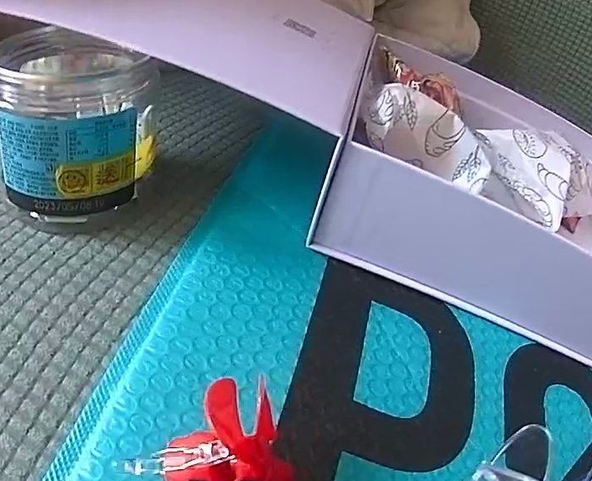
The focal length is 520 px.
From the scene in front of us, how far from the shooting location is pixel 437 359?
0.220 meters

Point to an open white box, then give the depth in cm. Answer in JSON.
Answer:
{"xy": [507, 262], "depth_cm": 23.0}

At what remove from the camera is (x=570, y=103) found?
1.904ft

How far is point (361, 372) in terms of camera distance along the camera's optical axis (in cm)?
20.1

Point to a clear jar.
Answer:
(70,128)

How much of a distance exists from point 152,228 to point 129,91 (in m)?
0.069

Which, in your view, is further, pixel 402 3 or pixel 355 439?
pixel 402 3

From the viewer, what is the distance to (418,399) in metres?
0.200

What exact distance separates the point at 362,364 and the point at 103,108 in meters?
0.148

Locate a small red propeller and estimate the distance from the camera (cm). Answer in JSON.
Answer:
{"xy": [238, 456], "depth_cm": 12.7}

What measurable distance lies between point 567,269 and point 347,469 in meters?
0.141

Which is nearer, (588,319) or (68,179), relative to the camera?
(68,179)

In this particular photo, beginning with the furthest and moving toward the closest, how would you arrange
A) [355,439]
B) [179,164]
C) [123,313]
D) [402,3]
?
[402,3] → [179,164] → [123,313] → [355,439]

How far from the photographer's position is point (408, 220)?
0.230m

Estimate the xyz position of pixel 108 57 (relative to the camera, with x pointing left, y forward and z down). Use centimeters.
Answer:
(7.9, 21.1, -8.5)

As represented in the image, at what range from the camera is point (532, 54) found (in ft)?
1.880

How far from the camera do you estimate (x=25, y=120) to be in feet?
0.610

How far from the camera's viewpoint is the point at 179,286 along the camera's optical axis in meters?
0.208

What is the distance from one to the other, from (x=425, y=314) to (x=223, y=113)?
194 mm

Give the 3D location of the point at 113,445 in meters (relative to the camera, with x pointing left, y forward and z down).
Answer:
(0.058, 0.148, 0.064)
